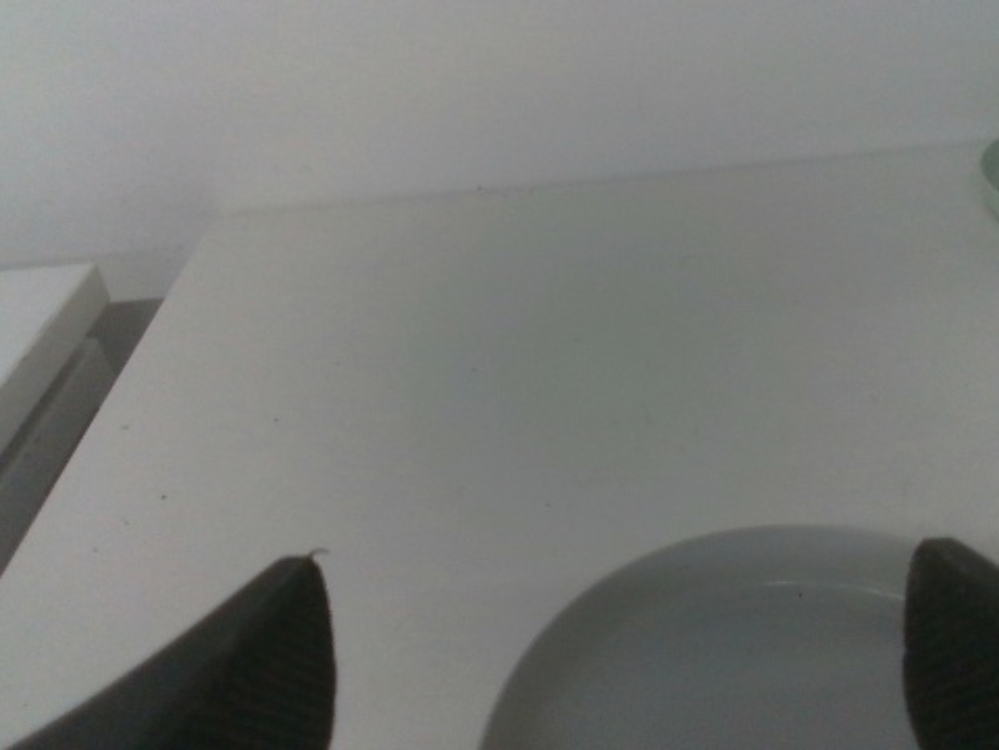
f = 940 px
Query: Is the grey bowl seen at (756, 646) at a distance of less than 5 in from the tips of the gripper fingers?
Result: nope
